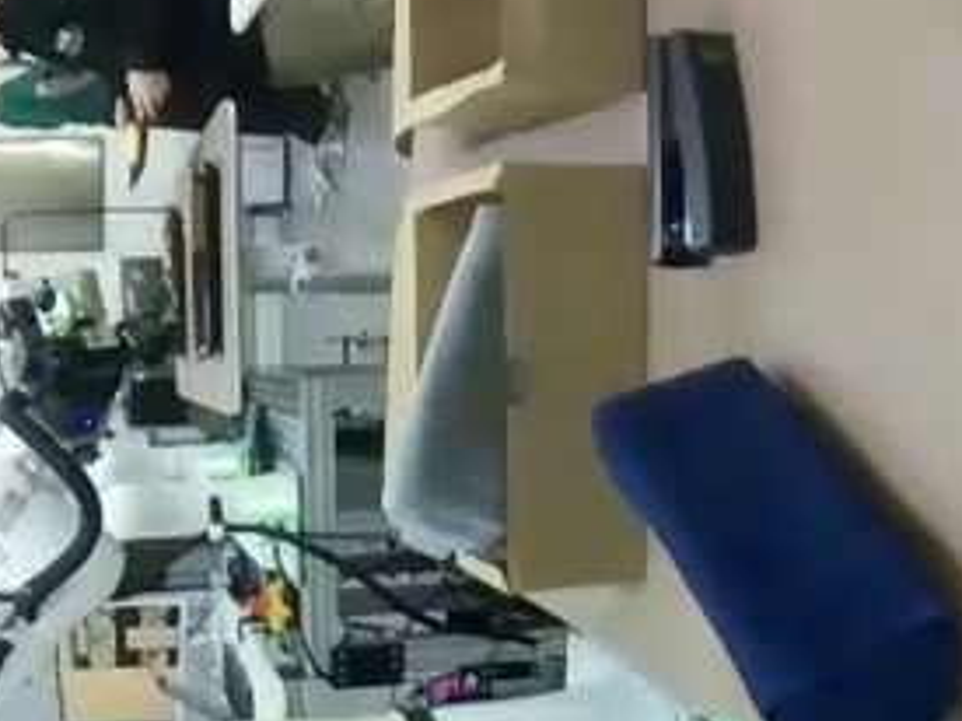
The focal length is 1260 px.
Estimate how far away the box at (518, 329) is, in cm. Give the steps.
Actual span ≈ 23.3 cm
Opposite edges: (516, 589), (520, 166)
Span in pixels = √((520 − 516)² + (589 − 166)²) = 423 px
Depth = focal length × actual span / span in pixels = 1260 × 23.3 / 423 = 69.4 cm
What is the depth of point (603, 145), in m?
0.737
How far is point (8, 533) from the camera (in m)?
1.104
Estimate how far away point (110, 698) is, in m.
3.438
